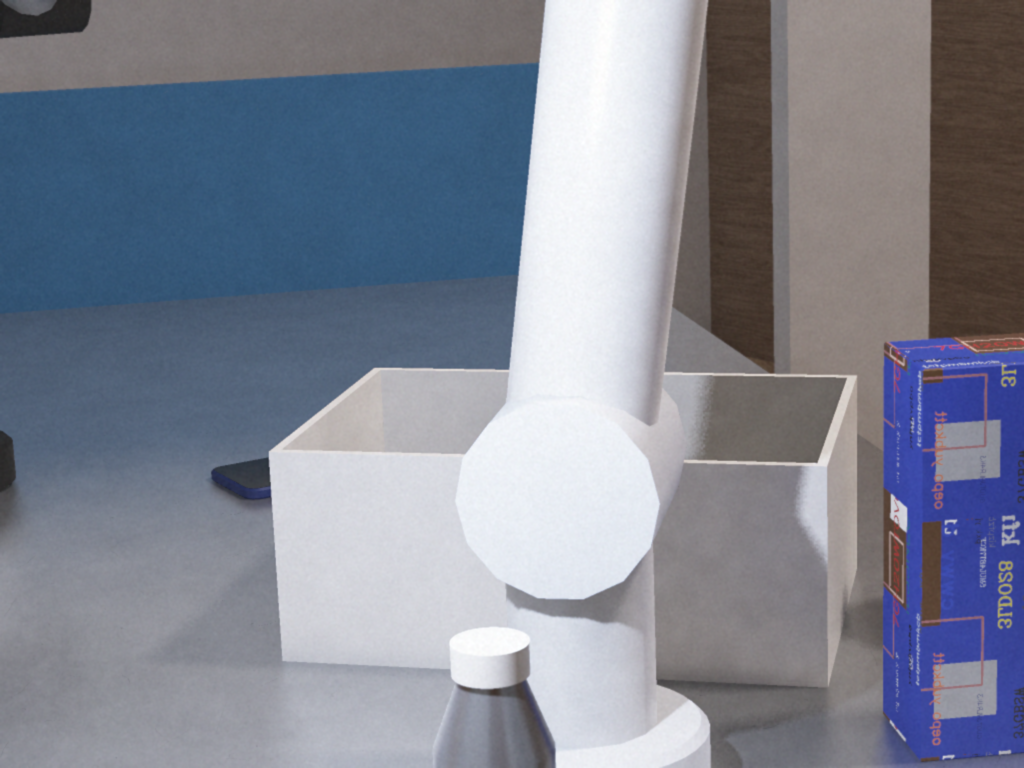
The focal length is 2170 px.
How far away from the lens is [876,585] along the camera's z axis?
1.285m

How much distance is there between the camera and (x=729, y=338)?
566.1cm

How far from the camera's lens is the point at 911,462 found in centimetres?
101.6

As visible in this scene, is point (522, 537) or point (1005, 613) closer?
point (522, 537)

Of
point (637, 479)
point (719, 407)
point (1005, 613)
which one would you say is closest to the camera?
point (637, 479)

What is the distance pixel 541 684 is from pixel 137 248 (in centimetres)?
133.2

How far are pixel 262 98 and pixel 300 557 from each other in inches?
43.59

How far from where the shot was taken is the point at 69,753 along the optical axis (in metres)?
1.084

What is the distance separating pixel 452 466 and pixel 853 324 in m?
2.590

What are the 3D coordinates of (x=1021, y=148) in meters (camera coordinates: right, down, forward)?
(1.133, -0.524, 4.818)

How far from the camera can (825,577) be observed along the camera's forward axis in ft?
3.664

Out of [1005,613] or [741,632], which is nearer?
[1005,613]

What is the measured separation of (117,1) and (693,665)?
3.574 meters

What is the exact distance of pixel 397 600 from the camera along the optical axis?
1175mm

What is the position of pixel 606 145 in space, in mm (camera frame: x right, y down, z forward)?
(40, -100, 910)

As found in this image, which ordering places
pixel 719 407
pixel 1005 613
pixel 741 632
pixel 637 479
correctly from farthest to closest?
pixel 719 407 → pixel 741 632 → pixel 1005 613 → pixel 637 479

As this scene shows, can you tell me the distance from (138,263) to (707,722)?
133.3 centimetres

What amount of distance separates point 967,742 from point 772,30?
8.813 ft

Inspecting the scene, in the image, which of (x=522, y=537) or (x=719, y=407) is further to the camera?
(x=719, y=407)

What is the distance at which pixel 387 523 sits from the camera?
116.6cm

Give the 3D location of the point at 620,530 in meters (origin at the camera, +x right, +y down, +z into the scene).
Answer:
(0.047, 0.063, 0.933)

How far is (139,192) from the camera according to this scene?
220.6cm

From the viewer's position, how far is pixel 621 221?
0.918 metres
